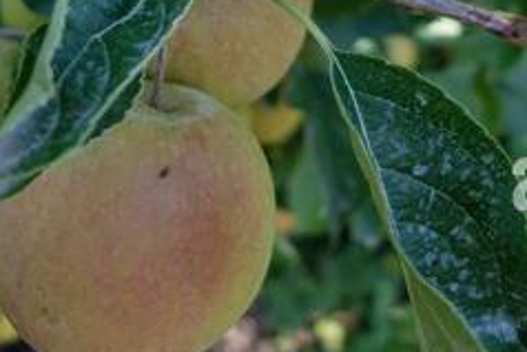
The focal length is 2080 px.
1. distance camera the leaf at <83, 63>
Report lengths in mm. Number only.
422
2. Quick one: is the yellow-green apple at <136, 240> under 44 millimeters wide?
No.
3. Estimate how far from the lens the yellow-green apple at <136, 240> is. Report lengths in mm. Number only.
489
